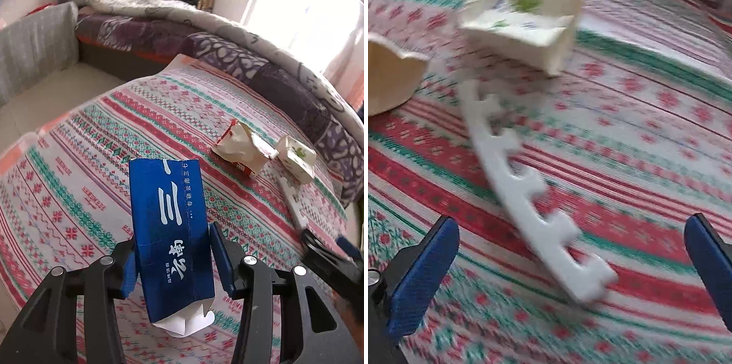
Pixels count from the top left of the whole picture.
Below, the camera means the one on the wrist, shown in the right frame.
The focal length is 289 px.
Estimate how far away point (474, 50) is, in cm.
20.3
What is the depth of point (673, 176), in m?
0.17
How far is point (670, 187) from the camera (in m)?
0.16
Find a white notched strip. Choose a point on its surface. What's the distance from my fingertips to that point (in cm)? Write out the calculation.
Where the fingertips would meet: at (576, 219), depth ≈ 12.9 cm
White notched strip: at (521, 180), depth ≈ 14.5 cm
Ahead = object depth − fingertip depth = 14.5 − 12.9 = 1.6 cm
Right of the fingertips ≈ -2.8 cm
Down from the fingertips ≈ -1.6 cm
Total distance = √(ahead² + right² + down²) = √(1.6² + (-2.8)² + (-1.6)²) = 3.6 cm
